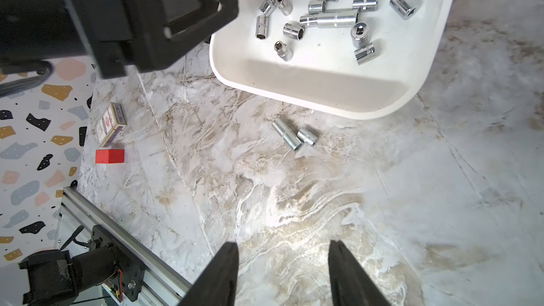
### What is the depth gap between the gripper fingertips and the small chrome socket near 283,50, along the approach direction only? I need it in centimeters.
Approximately 21.9 cm.

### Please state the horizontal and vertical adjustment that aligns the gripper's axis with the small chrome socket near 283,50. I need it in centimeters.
Left: 0.3 cm; up: 6.4 cm.

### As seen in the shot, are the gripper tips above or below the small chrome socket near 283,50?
Below.

